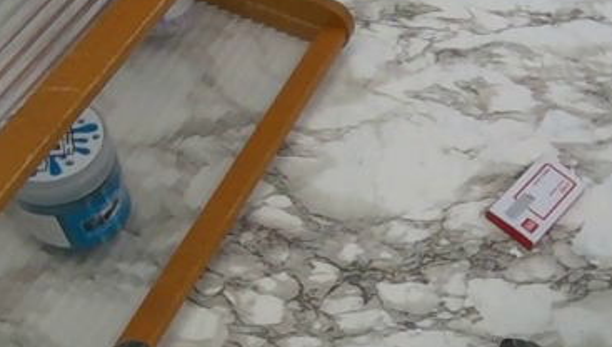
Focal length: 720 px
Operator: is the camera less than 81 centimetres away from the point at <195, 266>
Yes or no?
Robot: Yes.
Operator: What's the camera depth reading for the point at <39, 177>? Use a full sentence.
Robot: The distance between the lens and the point at <39, 177> is 40.0 centimetres.
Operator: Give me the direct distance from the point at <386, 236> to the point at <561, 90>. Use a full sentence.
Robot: Taking depth into account, the point at <386, 236> and the point at <561, 90> are 20.0 centimetres apart.
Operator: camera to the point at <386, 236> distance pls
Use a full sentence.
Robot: The scene depth at the point at <386, 236> is 48.2 centimetres.
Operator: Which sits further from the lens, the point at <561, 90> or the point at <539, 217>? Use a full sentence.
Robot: Between the point at <539, 217> and the point at <561, 90>, the object deeper in the scene is the point at <561, 90>.
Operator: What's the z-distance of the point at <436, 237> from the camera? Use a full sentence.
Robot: The point at <436, 237> has a depth from the camera of 48.2 centimetres.
